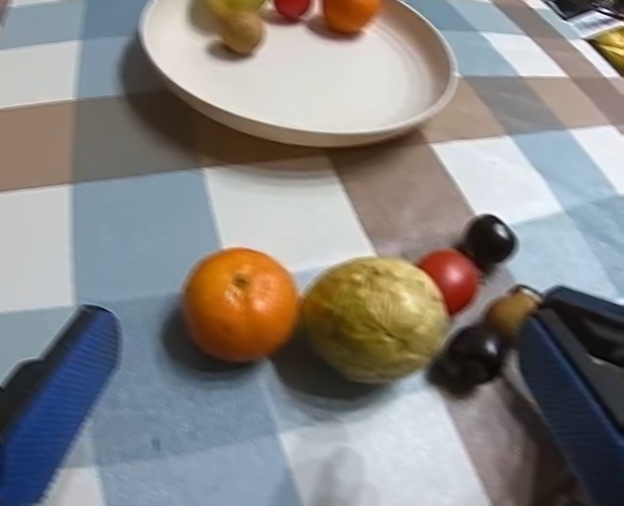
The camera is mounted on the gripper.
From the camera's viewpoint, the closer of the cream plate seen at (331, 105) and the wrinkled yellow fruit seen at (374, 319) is the wrinkled yellow fruit.
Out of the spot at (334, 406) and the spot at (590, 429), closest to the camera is the spot at (590, 429).
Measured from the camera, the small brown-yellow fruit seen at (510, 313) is 18.7cm away.
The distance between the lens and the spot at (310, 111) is 26.2cm.
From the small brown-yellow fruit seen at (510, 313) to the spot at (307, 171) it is 12.1cm.
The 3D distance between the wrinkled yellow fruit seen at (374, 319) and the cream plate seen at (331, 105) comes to 16.0cm.
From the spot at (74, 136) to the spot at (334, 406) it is 18.3cm.
